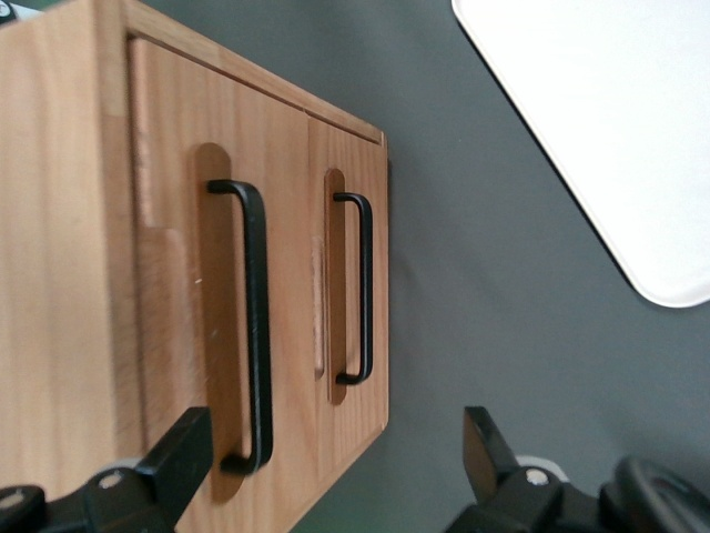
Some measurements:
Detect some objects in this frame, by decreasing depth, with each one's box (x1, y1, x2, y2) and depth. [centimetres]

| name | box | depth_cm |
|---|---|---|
| white tray | [453, 0, 710, 308] | 37.5 |
| wooden cabinet | [0, 0, 388, 532] | 22.4 |

